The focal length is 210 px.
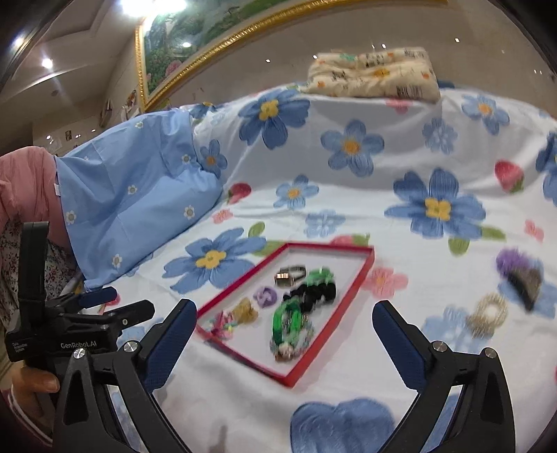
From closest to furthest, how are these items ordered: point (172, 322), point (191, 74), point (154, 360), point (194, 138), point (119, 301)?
1. point (154, 360)
2. point (172, 322)
3. point (119, 301)
4. point (194, 138)
5. point (191, 74)

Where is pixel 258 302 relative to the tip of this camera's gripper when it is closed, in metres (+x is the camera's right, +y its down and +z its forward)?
(-0.043, 0.073, 0.230)

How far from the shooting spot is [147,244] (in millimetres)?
610

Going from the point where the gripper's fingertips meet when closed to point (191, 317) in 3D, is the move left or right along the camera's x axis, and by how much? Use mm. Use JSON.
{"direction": "left", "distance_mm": 49}

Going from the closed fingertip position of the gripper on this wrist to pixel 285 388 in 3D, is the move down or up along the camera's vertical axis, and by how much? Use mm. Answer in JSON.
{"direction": "down", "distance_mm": 122}

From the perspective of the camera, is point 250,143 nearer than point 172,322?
No

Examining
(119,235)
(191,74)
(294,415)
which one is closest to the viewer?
(294,415)

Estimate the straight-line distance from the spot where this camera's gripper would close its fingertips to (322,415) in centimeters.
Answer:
12.5

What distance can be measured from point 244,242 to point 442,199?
1.828 feet

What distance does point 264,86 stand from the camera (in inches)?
31.11

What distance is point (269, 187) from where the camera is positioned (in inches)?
28.94

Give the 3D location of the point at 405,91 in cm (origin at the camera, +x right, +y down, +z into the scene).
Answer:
(35.5, -42.6, 43.5)

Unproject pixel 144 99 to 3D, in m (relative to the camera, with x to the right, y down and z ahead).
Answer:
(-1.147, -1.157, 1.217)

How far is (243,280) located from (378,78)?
680 mm

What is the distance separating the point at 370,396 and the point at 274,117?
2.382ft

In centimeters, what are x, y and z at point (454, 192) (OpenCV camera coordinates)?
(47.2, -12.9, 44.3)

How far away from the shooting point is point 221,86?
896 millimetres

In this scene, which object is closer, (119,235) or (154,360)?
(154,360)

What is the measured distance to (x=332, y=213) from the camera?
1.861 feet

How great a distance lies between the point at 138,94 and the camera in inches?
49.02

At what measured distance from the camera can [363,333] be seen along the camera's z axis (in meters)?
0.249

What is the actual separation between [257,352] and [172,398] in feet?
0.437

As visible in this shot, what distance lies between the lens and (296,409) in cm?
15.1

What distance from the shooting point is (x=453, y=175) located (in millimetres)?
438

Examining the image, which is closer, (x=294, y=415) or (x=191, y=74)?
(x=294, y=415)

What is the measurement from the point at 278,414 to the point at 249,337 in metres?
0.147

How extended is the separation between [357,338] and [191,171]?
0.873 meters
